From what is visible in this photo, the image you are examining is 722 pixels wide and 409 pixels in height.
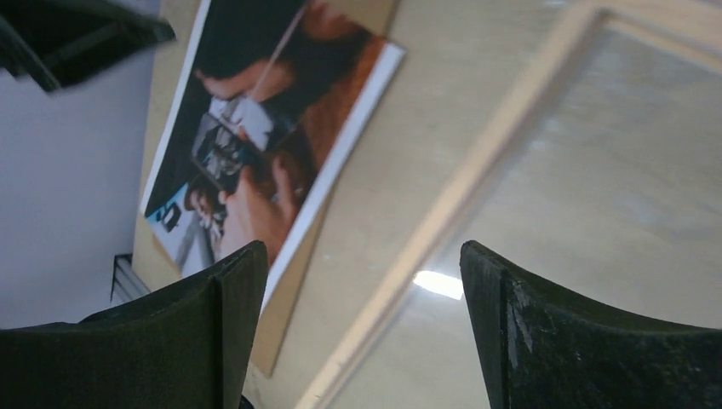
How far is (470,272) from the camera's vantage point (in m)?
0.138

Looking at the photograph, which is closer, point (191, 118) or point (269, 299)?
point (269, 299)

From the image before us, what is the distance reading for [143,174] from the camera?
57.6 cm

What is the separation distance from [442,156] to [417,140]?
24mm

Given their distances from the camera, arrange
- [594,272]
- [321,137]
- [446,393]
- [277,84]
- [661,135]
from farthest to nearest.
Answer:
1. [277,84]
2. [321,137]
3. [446,393]
4. [594,272]
5. [661,135]

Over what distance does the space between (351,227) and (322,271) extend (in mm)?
57

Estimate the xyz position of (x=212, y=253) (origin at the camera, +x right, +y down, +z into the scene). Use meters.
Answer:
(-0.195, 0.053, 0.461)

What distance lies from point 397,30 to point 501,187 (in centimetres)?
14.8

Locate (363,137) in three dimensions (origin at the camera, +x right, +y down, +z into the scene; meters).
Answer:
(-0.003, -0.062, 0.314)

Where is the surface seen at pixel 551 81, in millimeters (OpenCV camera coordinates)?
(111, -78, 222)

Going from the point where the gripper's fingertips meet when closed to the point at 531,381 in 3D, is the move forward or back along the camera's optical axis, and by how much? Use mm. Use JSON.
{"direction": "back", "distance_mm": 63}

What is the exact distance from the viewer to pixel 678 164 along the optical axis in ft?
0.632

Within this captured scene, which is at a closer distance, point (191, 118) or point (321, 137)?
point (321, 137)

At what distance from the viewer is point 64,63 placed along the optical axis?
23.1cm

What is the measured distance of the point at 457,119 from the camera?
0.264 meters

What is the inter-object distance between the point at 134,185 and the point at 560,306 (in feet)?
2.273

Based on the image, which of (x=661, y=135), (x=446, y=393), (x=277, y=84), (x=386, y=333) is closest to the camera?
(x=661, y=135)

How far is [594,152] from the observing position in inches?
8.45

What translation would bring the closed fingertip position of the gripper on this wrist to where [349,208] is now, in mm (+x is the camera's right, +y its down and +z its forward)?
(-15, -17, 178)

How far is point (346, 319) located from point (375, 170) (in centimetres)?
13.7

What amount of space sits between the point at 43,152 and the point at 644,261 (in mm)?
686

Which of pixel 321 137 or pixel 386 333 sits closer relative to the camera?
pixel 386 333

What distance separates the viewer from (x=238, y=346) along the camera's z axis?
0.382 feet

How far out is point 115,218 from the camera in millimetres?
619

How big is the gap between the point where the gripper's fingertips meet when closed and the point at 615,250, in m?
0.158

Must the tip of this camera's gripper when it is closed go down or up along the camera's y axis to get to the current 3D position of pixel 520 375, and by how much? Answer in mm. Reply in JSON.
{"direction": "down", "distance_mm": 27}

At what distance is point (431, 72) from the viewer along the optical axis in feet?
0.899
